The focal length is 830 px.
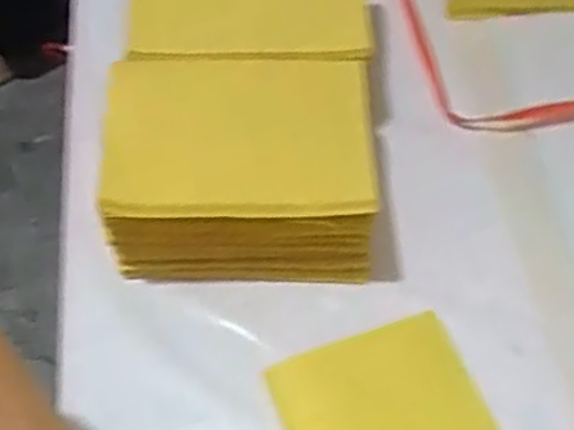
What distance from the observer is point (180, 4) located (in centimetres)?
57.1

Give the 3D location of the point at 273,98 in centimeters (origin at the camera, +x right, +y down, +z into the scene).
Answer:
(-0.9, -7.3, 52.6)

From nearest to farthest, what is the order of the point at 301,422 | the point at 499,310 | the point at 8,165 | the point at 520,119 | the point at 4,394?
the point at 4,394, the point at 301,422, the point at 499,310, the point at 520,119, the point at 8,165

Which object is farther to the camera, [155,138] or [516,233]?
[516,233]

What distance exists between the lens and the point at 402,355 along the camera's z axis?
1.606ft

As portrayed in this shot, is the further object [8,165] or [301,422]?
[8,165]

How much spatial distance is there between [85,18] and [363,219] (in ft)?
0.994

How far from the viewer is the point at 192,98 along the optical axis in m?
0.531

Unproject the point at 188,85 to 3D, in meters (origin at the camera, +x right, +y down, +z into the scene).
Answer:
(-0.063, -0.083, 0.535)

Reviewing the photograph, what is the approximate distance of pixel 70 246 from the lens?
1.789 feet

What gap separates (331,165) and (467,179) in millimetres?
141

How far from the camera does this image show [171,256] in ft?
1.731

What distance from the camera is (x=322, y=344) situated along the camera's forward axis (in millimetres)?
509

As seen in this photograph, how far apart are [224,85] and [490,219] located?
0.202 m

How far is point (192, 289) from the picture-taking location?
1.776ft

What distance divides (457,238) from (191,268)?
18.1cm

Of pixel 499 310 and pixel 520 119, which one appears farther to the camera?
pixel 520 119

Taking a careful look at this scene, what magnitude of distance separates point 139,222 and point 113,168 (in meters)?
0.039

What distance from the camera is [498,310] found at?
1.769 ft

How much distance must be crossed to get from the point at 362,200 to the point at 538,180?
6.75 inches

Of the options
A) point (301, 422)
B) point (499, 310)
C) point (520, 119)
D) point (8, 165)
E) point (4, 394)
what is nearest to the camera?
point (4, 394)

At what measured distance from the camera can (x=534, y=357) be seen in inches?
20.48

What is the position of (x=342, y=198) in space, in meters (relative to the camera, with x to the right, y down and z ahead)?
(0.031, -0.009, 0.478)
